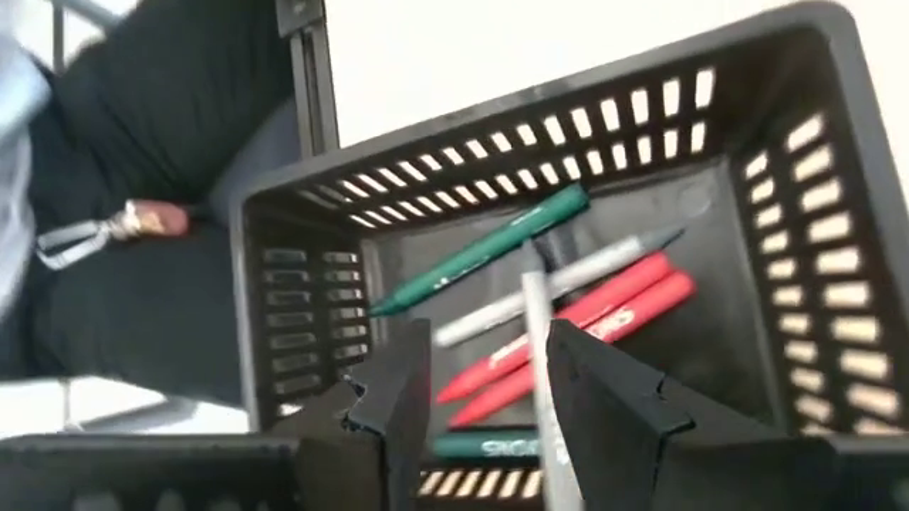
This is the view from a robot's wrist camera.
(1) Looking at this photo, what's the depth of the grey pen at (534,305)?
Solution: ~142 millimetres
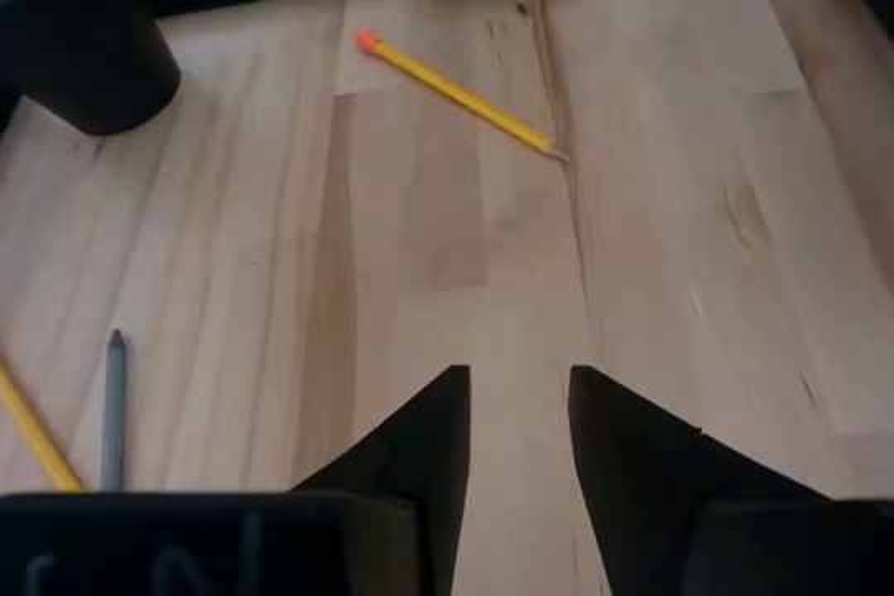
(2) Looking at this photo, what's the depth of the yellow pencil at (368,40)?
Solution: ~361 millimetres
